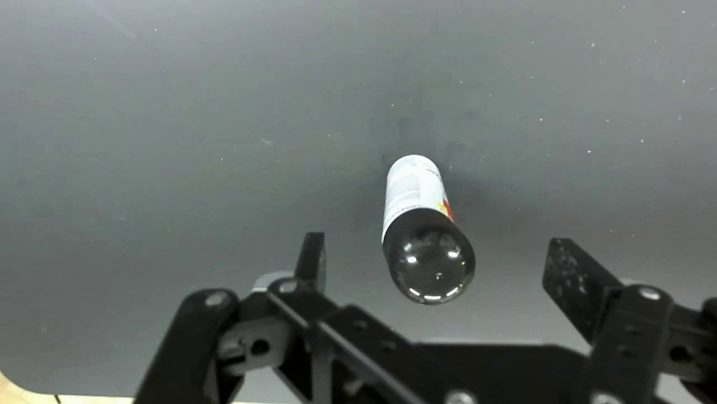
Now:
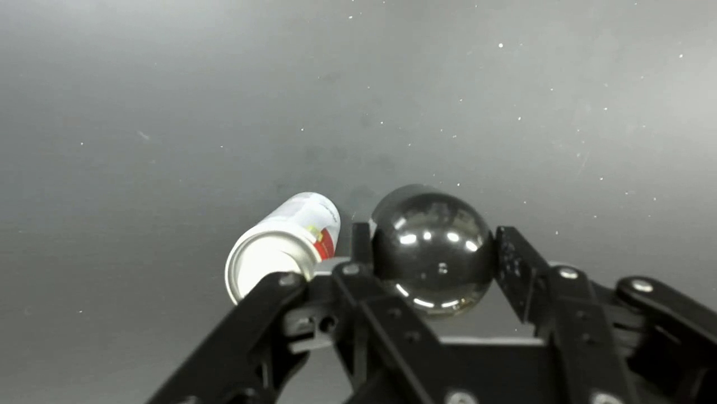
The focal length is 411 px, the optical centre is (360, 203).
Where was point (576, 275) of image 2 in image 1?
on the gripper
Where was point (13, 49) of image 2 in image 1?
[149, 97]
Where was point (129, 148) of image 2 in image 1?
[257, 154]
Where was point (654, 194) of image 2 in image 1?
out of view
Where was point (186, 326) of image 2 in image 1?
[334, 276]
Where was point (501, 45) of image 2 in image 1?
out of view
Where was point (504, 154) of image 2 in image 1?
[581, 82]
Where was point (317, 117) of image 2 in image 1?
[403, 91]
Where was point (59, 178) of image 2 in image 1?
[212, 188]
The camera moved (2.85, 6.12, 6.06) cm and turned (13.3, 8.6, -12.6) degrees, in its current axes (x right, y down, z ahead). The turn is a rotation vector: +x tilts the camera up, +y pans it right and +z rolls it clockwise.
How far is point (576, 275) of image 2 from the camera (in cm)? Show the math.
Match in image 1: it moves with the camera, so can't triangulate
Depth by eye ≈ 12.4 cm
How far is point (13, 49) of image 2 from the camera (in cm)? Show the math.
Match in image 1: (149, 97)
Lens distortion: small
With the camera's turn undone = (149, 97) rotated by (-13.3, -8.6, 12.6) degrees = (97, 138)
Disparity in y = 138 - 49 = 89 px
Pixels from centre = 138 - 203 = -65 px
Depth = (focal length · move down - pixels from centre · move ahead) / disparity = (411 · 6.12 - (-65) · 6.06) / 89 = (2515.32 - (-393.9)) / 89 = 2909.22 / 89 = 32.7 cm
